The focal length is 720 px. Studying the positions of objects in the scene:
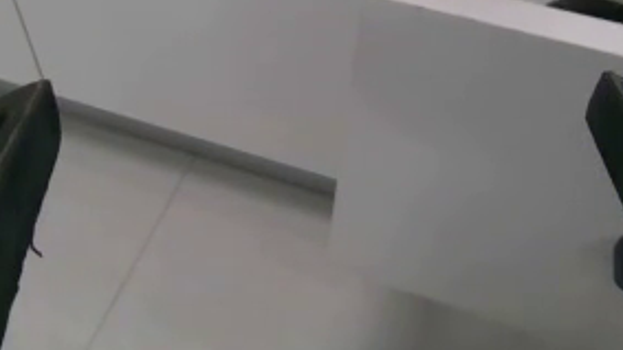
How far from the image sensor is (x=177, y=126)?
708 millimetres

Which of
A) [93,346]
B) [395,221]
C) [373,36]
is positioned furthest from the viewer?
[93,346]

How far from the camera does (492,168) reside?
0.32m

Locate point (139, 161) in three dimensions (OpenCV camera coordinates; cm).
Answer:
(-19.9, -1.6, 81.9)

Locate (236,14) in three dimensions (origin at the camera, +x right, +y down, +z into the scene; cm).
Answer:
(-6.1, -12.9, 57.0)

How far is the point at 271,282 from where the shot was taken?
749 mm

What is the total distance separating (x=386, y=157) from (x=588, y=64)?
0.10 metres

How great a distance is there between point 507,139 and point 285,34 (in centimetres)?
29.9

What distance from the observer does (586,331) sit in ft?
1.30

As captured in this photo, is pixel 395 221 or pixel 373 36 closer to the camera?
pixel 373 36

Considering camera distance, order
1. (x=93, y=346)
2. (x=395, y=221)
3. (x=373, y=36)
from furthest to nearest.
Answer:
(x=93, y=346) → (x=395, y=221) → (x=373, y=36)

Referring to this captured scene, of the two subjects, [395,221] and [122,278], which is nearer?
[395,221]

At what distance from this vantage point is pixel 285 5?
0.55 meters

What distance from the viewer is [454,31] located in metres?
0.28

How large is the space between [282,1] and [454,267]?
0.26 meters

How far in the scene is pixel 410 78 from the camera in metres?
0.30

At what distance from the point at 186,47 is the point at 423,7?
0.38 m

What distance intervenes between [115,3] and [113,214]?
0.27 meters

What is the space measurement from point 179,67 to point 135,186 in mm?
212

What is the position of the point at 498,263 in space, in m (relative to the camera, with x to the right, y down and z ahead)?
(0.094, 0.044, 0.375)

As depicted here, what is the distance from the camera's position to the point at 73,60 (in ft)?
2.23

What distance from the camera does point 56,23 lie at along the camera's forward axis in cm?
64.5

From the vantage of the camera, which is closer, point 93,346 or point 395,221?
point 395,221
